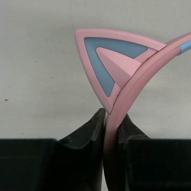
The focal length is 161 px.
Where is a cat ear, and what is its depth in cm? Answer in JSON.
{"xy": [109, 60], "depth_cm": 9.7}
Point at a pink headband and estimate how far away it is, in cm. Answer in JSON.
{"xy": [154, 60], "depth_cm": 9.6}
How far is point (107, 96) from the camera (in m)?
0.101
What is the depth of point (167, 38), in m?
0.384
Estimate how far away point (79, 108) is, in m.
0.359
